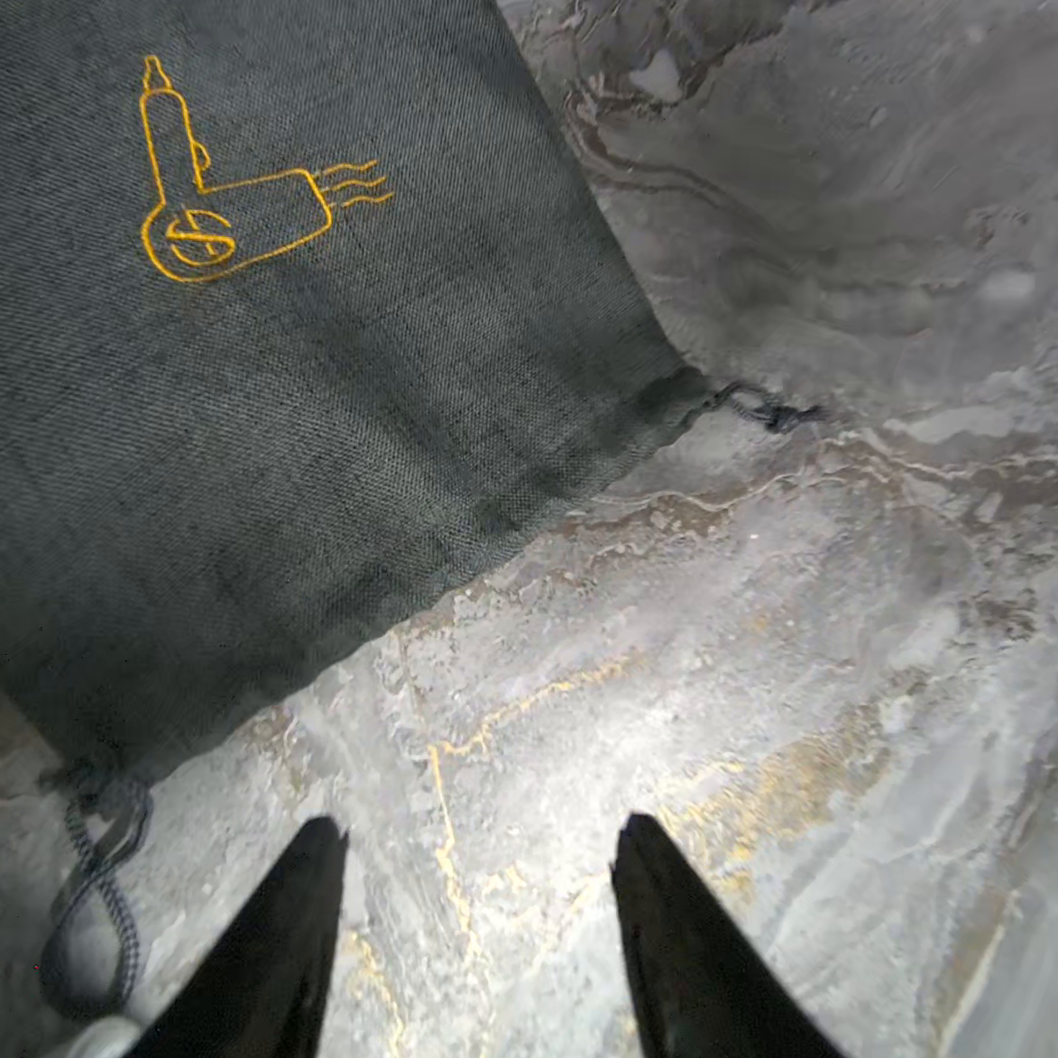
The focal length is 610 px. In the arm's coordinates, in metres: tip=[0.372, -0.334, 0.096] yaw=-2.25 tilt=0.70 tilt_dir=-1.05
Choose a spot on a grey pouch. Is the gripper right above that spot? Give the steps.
Grey pouch: pixel (197, 375)
Spot straight below the gripper: (406, 757)
Gap right in the image ≈ -0.059 m
Gap up in the image ≈ 0.097 m
Image right, in the arm's axes = (cos(yaw), sin(yaw)) = (cos(-2.25), sin(-2.25)) = (-0.628, -0.778)
Image up, in the arm's axes = (-sin(yaw), cos(yaw)) = (0.778, -0.628)
Move = gap right * image right + gap up * image up = -0.059 * (-0.628, -0.778) + 0.097 * (0.778, -0.628) = (0.113, -0.015) m
New position = tip + move = (0.372, -0.334) + (0.113, -0.015) = (0.485, -0.349) m
Distance to move = sqrt(0.113^2 + (-0.015)^2) = 0.114 m
Lined up (within 0.02 m)? 0.114 >= 0.02, so no
